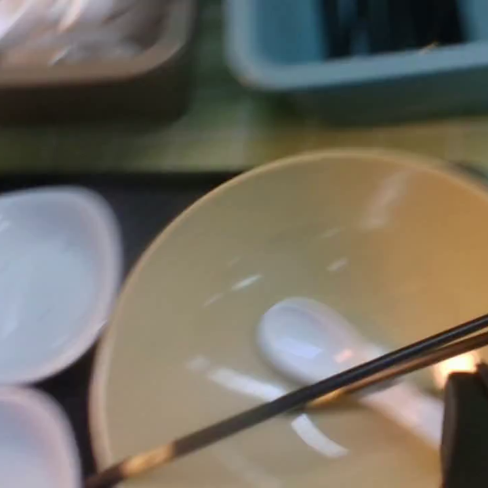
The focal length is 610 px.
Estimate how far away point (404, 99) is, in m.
0.372
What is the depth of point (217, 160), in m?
0.407
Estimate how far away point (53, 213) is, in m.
0.394
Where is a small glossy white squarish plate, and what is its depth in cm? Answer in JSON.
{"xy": [20, 272], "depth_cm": 39.2}
